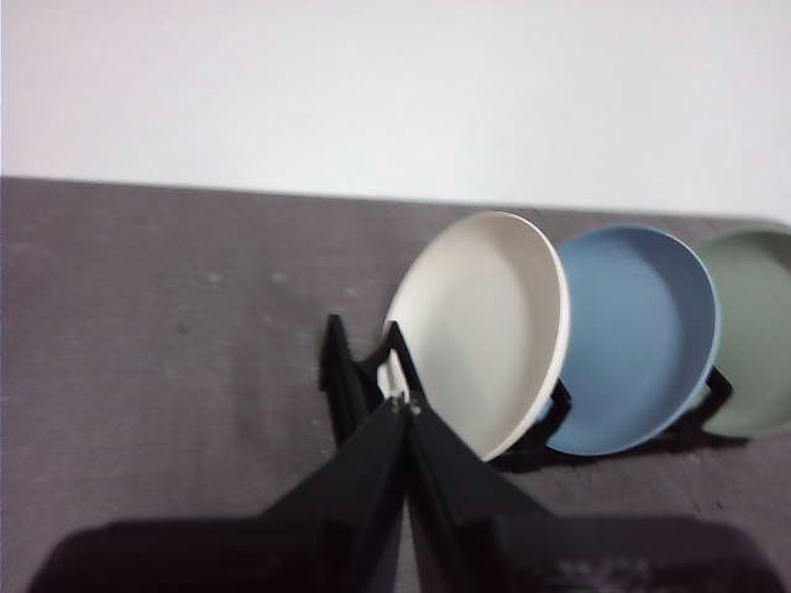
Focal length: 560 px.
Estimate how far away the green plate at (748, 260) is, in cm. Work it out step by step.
Real span ≈ 19.4 cm
Edges: (743, 229), (743, 435)
Span in pixels = 435 − 229 = 206 px
Depth = focal length × real span / span in pixels = 560 × 19.4 / 206 = 52.7 cm
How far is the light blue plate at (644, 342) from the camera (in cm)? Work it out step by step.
Real span ≈ 18.3 cm
Edges: (631, 446), (642, 226)
Span in pixels = √((642 − 631)² + (446 − 226)²) = 220 px
Depth = focal length × real span / span in pixels = 560 × 18.3 / 220 = 46.6 cm
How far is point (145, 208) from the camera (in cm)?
66.9
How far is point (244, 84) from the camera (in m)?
0.673
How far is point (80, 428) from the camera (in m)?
0.416
